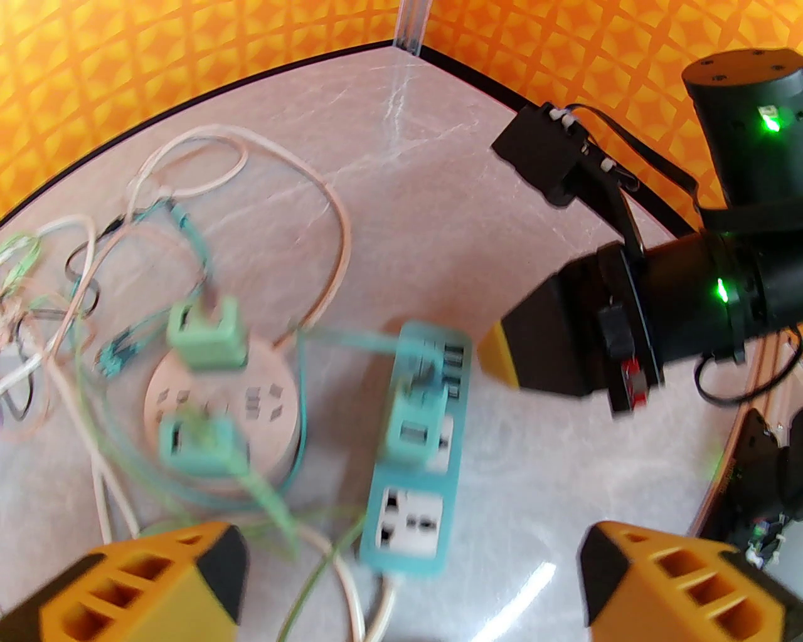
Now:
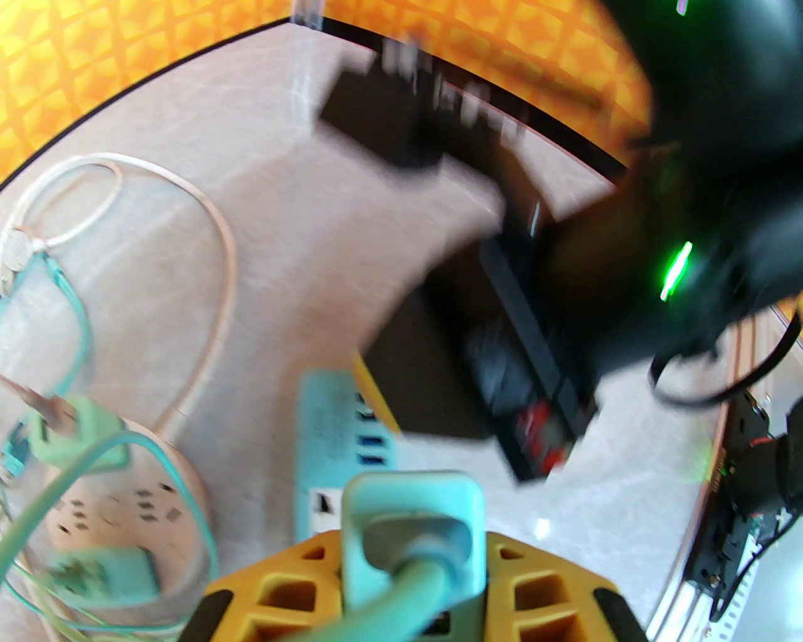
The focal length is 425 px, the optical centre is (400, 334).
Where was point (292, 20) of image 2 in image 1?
[394, 43]
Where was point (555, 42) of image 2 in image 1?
[623, 95]
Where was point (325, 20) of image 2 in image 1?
[423, 48]
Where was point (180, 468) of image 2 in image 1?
[290, 379]
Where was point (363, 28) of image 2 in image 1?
[457, 60]
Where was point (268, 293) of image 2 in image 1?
[374, 264]
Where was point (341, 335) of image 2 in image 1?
[430, 305]
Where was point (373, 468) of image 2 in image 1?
[449, 398]
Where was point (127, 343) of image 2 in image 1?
[247, 284]
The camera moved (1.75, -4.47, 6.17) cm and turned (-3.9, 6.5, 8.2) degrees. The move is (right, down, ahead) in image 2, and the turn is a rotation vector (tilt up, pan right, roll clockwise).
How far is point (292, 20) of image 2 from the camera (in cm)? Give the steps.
In image 1: (394, 43)
Lens distortion: too large to triangulate
Estimated depth ~ 50.5 cm
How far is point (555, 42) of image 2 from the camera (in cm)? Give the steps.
In image 1: (623, 95)
Lens distortion: too large to triangulate
Estimated depth ~ 37.8 cm
